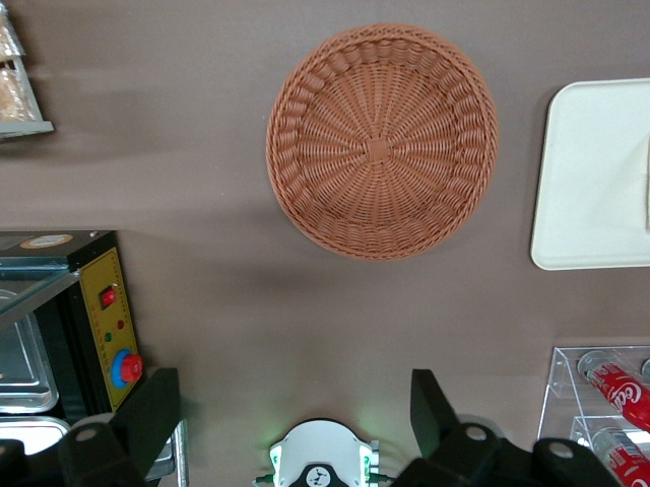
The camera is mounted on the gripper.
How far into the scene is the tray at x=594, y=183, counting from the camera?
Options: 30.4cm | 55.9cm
55.9cm
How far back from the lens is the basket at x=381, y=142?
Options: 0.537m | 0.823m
0.537m
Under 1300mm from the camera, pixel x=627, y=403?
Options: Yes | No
Yes
